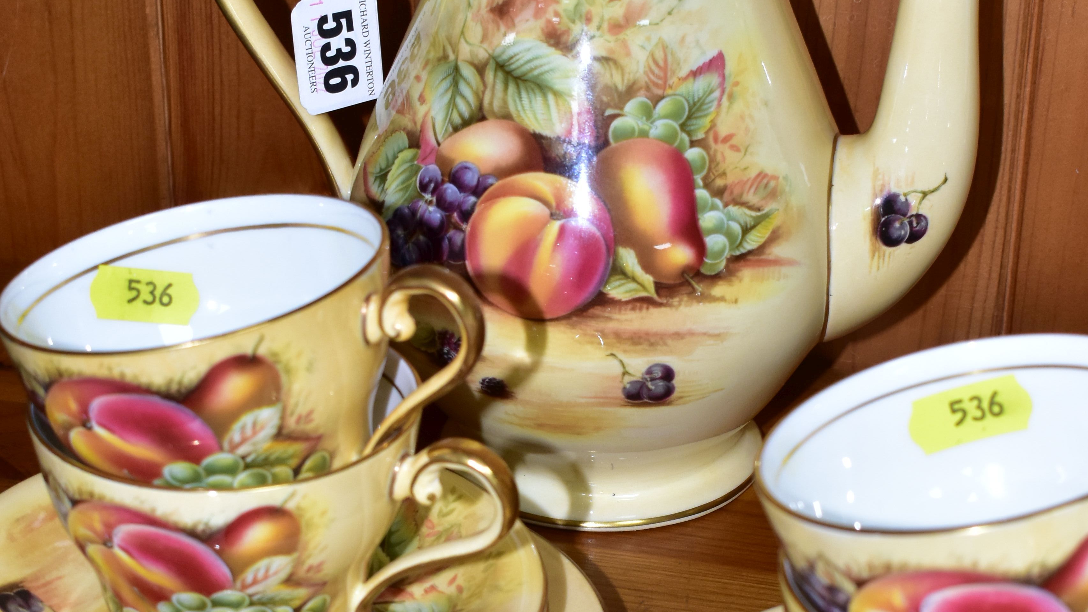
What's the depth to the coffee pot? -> 68.0 cm
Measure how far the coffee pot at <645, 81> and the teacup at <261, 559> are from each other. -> 15.1 cm
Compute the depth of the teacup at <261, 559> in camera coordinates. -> 62.7 cm
